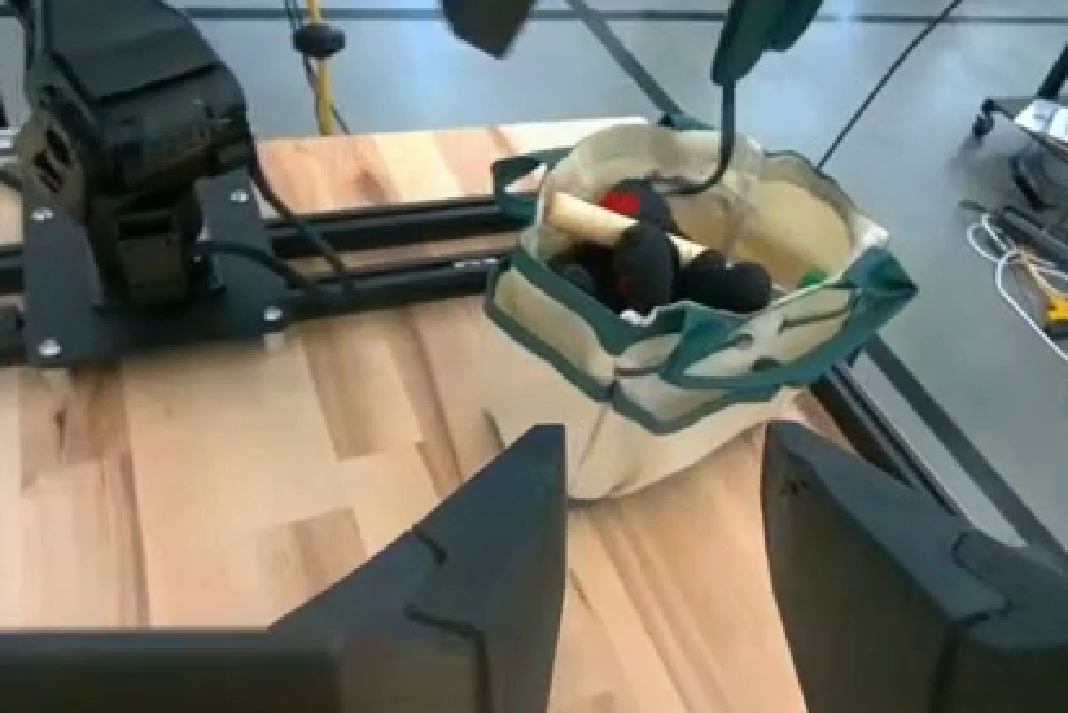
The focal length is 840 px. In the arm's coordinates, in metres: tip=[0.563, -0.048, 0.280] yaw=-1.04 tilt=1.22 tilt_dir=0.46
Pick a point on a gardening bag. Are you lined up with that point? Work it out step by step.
Gardening bag: pixel (683, 335)
Going straight down, the gripper lands: below the image
Gap right in the image ~ 0.055 m
Gap up in the image ~ 0.189 m
Image right, in the arm's axes = (cos(yaw), sin(yaw)) = (cos(-1.04), sin(-1.04)) = (0.506, -0.862)
Image up, in the arm's axes = (-sin(yaw), cos(yaw)) = (0.862, 0.506)
Move = gap right * image right + gap up * image up = 0.055 * (0.506, -0.862) + 0.189 * (0.862, 0.506) = (0.191, 0.048) m
Target = tip + move = (0.563, -0.048) + (0.191, 0.048) = (0.754, 0.000) m
Length of the move = sqrt(0.191**2 + 0.048**2) = 0.197 m
Lined up (within 0.02 m)? 0.197 >= 0.02, so no
